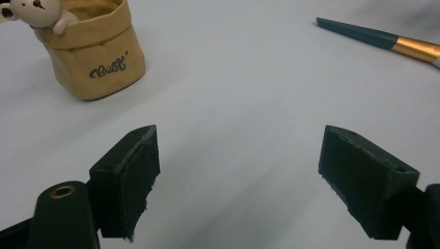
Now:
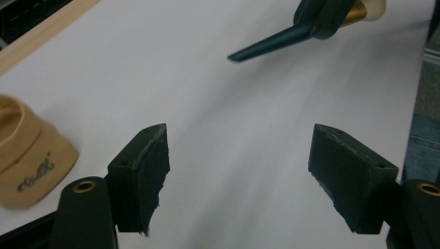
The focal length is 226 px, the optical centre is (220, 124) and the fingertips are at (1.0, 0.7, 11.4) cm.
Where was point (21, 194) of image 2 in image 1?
[90, 81]
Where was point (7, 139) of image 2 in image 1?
[104, 15]
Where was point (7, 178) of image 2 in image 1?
[87, 57]
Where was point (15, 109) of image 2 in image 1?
[112, 2]
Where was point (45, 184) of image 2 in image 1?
[112, 82]
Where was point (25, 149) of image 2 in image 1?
[113, 36]
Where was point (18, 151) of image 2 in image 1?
[107, 33]
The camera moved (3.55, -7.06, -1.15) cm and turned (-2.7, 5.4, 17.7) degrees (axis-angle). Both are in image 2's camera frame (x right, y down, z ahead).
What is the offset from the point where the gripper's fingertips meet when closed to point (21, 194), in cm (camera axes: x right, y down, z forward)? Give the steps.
In image 1: (90, 81)
Lens distortion: small
With the camera's turn undone = (90, 81) rotated by (2.7, -5.4, -17.7) degrees = (50, 115)
Disparity in y = 115 - 194 = -79 px
Pixels from centre = 115 - 124 = -9 px
Depth = (focal length * move down - pixels from centre * move ahead) / disparity = (226 * (-7.06) - (-9) * (-1.15)) / (-79) = (-1595.56 - 10.35) / (-79) = -1605.91 / (-79) = 20.3 cm
Right of the camera ≈ -18.0 cm
Down from the camera ≈ 6.4 cm
From the fingertips = (right, down, depth) - fingertips = (-18.0, 6.4, 20.3) - (1.0, 0.7, 11.4) = (-19.0, 5.7, 8.9) cm
Is that point where the fingertips would close? no
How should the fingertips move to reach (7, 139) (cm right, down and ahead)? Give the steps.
In image 1: (104, 15)
Lens distortion: small
With the camera's turn undone = (104, 15) rotated by (2.7, -5.4, -17.7) degrees = (40, 42)
Disparity in y = 42 - 139 = -97 px
Pixels from centre = 42 - 124 = -82 px
Depth = (focal length * move down - pixels from centre * move ahead) / disparity = (226 * (-7.06) - (-82) * (-1.15)) / (-97) = (-1595.56 - 94.3) / (-97) = -1689.86 / (-97) = 17.4 cm
Right of the camera = (x - centre x) * depth / focal length = (7 - 220) * 17.4 / 226 = -16.4 cm
Down from the camera = (y - centre y) * depth / focal length = (139 - 124) * 17.4 / 226 = 1.2 cm
From the fingertips = (right, down, depth) - fingertips = (-16.4, 1.2, 17.4) - (1.0, 0.7, 11.4) = (-17.4, 0.5, 6.0) cm
Is that point where the fingertips would close? no
